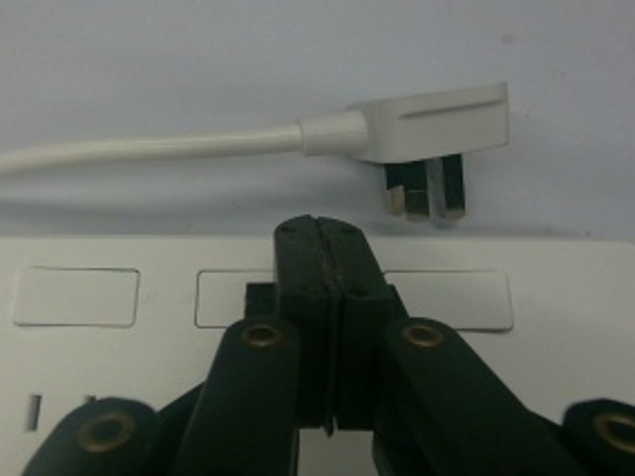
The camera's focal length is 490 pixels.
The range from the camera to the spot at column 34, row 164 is 5 in.
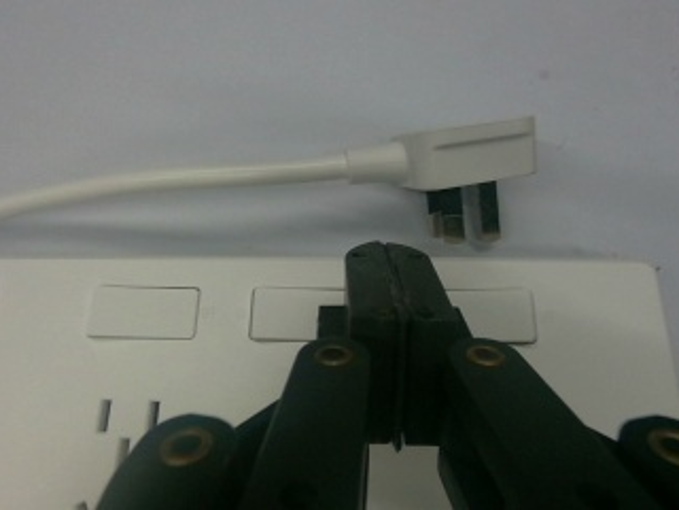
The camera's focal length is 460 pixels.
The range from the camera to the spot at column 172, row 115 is 7 in.
